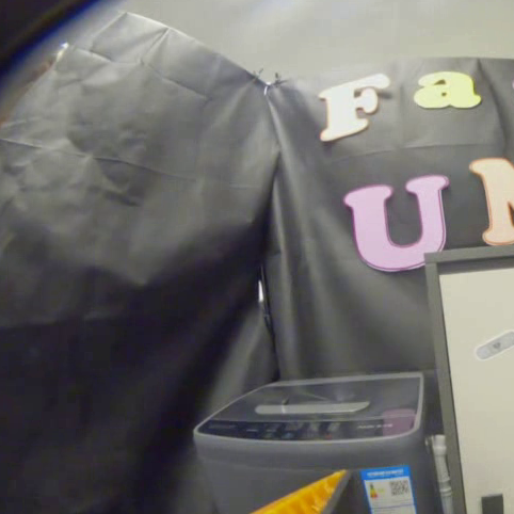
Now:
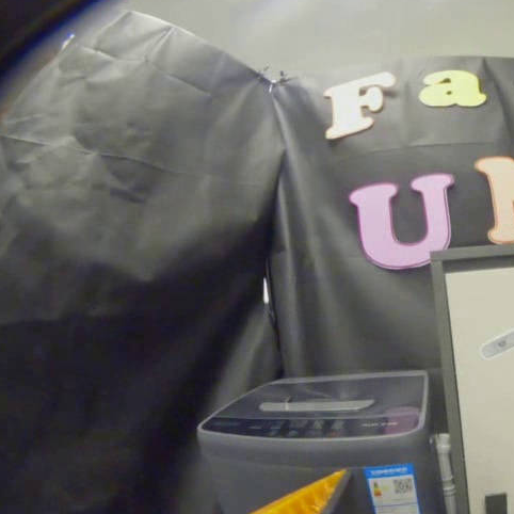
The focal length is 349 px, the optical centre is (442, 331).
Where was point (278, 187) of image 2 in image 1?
[273, 189]
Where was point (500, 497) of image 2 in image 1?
[497, 498]
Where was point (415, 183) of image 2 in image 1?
[410, 185]
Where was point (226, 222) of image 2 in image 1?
[221, 225]
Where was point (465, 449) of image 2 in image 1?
[461, 450]
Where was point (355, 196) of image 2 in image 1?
[350, 198]
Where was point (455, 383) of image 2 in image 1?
[450, 384]
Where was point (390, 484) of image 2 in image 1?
[387, 486]
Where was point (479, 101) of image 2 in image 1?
[473, 103]
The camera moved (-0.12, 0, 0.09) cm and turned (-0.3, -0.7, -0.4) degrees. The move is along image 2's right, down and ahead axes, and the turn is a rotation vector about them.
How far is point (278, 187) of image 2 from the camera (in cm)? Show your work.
In image 1: (273, 189)
Lens distortion: too large to triangulate
Depth: about 86.9 cm
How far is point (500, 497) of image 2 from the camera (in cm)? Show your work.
In image 1: (497, 498)
Lens distortion: too large to triangulate
Depth: about 41.3 cm
